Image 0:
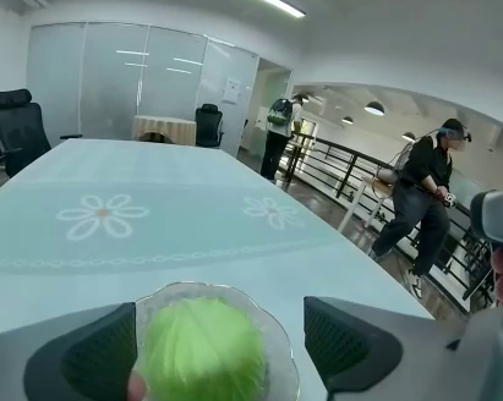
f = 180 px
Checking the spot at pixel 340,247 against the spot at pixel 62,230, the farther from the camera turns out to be the spot at pixel 340,247.
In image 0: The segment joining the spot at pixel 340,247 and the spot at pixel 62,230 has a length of 53 cm.
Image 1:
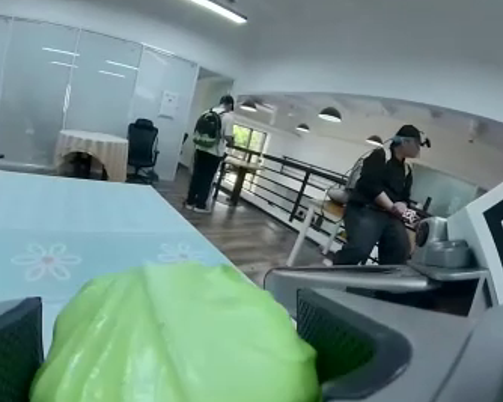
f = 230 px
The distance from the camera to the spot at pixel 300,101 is 415 cm.
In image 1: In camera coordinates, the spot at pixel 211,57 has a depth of 395 cm.
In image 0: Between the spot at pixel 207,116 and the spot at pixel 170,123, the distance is 112 cm.
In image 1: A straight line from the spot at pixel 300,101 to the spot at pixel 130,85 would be 303 cm long.
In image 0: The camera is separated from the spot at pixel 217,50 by 299 cm.
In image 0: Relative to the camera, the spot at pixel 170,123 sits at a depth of 229 cm.
